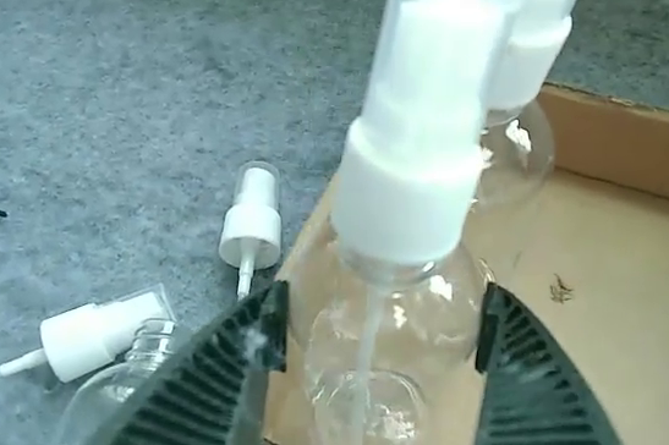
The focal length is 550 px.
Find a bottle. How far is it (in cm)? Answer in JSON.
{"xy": [100, 395], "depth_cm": 18.6}
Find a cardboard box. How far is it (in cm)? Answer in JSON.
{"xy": [643, 259], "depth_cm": 20.9}
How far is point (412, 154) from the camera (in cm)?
7.7
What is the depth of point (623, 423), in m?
0.175
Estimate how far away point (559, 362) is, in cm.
9.5
